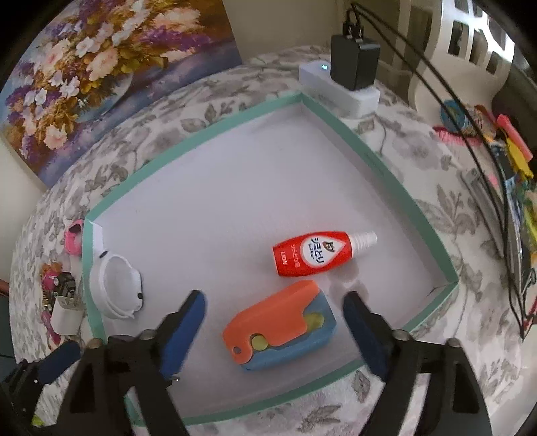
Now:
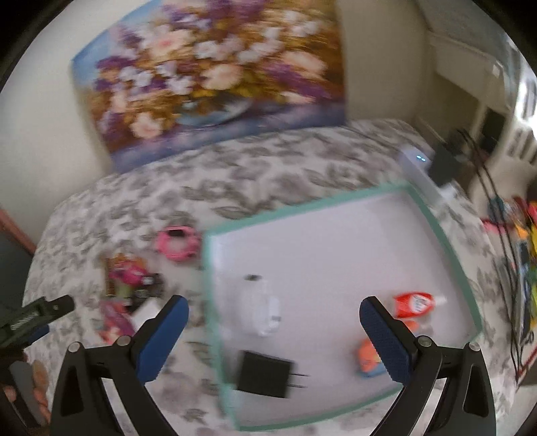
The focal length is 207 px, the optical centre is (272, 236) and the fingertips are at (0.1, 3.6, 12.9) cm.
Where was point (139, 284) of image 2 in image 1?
[54, 287]
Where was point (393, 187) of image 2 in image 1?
[279, 101]
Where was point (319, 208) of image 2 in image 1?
[185, 151]
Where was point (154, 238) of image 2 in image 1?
[65, 240]
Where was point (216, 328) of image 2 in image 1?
[96, 315]
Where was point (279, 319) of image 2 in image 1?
[141, 296]
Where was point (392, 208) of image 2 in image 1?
[285, 127]
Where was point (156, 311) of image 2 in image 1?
[60, 308]
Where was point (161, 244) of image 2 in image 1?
[67, 243]
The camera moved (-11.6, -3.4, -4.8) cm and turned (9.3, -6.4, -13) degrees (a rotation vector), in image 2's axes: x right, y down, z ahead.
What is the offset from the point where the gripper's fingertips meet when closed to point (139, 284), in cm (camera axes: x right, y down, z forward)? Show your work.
In image 1: (54, 287)
Lens distortion: too large to triangulate
Estimated depth ≈ 23.0 cm
Right of the camera ≈ -17.8 cm
Down from the camera ≈ 6.4 cm
Offset = (right, down, depth) − fingertips = (-17.8, 6.4, 23.0) − (0.1, 3.6, 12.9) = (-17.9, 2.8, 10.1) cm
Is that point where the fingertips would close? no
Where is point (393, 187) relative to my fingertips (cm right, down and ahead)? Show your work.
In image 1: (279, 101)
Lens distortion: too large to triangulate
Estimated depth ≈ 24.6 cm
Right of the camera ≈ 16.8 cm
Down from the camera ≈ -6.8 cm
Offset = (right, down, depth) − fingertips = (16.8, -6.8, 24.6) − (0.1, 3.6, 12.9) = (16.7, -10.4, 11.7) cm
Is that point where the fingertips would close? no
